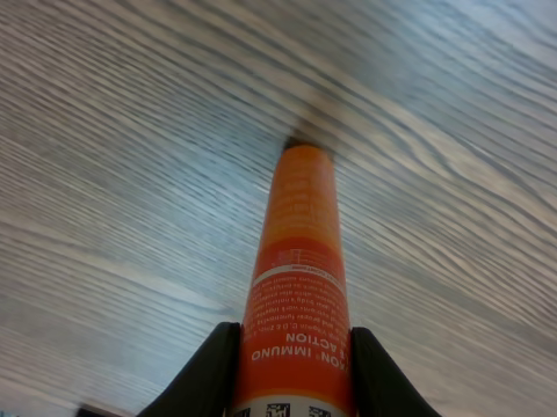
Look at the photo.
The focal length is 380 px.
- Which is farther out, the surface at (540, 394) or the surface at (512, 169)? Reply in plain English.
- The surface at (540, 394) is the more distant one.
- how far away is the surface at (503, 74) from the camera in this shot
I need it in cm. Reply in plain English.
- It's about 15 cm away.
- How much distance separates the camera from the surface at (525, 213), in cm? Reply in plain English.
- Close to 18 cm.
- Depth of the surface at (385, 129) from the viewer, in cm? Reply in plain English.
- Estimated at 17 cm.
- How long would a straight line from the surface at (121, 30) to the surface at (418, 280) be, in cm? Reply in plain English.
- 19 cm or so.
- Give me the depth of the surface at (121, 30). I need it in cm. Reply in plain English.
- That's 16 cm.
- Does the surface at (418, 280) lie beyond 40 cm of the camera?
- no
